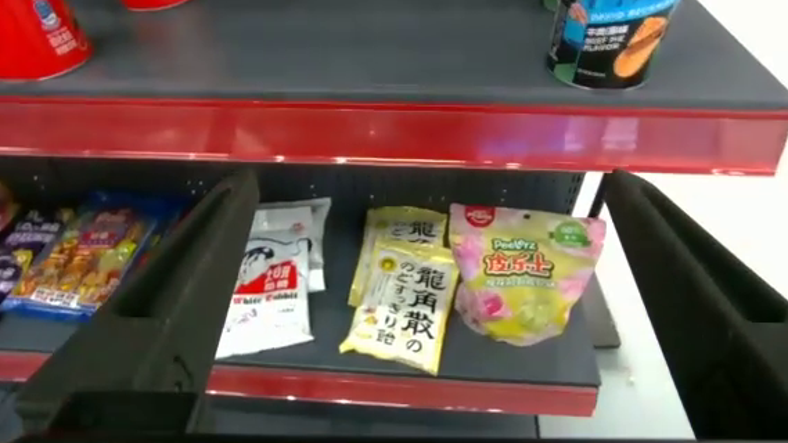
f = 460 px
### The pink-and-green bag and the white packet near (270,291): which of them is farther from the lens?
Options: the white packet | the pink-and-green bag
the white packet

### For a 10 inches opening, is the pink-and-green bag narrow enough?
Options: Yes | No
Yes

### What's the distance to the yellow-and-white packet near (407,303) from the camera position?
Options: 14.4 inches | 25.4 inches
25.4 inches

